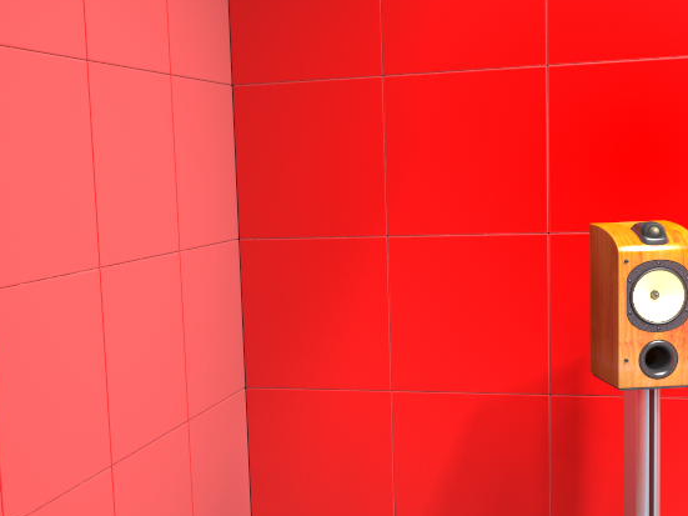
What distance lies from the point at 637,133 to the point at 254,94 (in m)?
1.20

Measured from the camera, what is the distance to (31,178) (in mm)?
2395

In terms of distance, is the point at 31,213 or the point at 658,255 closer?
the point at 31,213

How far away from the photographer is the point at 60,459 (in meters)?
2.49

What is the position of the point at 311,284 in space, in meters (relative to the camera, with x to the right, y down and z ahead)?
(-0.11, 0.09, 3.61)

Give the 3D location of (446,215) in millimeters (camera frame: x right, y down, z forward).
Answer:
(317, -131, 3477)

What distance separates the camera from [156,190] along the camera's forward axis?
9.94ft

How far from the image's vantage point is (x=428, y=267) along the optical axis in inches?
138

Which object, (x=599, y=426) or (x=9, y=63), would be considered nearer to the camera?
(x=9, y=63)

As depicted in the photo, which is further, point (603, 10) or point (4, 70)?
point (603, 10)

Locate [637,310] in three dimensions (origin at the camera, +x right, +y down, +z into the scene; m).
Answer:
(0.73, 0.13, 2.81)

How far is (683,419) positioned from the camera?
11.0ft

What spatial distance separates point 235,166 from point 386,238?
1.82 feet

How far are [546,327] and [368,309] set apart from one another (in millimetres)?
560

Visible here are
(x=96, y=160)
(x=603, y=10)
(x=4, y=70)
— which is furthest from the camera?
(x=603, y=10)

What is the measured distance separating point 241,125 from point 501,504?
1.48 meters

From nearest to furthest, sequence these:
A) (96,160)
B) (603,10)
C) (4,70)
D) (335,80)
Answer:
1. (4,70)
2. (96,160)
3. (603,10)
4. (335,80)

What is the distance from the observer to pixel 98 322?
2681 mm

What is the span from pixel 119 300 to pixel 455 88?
50.3 inches

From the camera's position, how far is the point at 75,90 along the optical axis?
2.59 m

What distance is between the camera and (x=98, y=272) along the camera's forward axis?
106 inches

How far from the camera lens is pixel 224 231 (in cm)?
353

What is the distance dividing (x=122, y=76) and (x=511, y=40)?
1211 mm
